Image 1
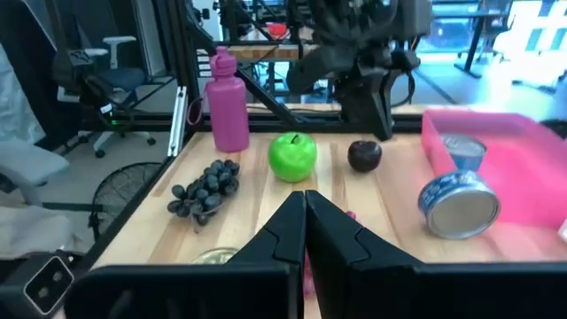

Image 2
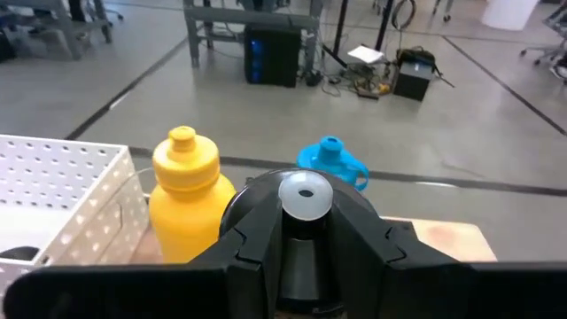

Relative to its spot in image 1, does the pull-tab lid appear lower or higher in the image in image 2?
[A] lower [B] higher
A
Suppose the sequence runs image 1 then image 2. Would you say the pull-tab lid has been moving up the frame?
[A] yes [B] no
B
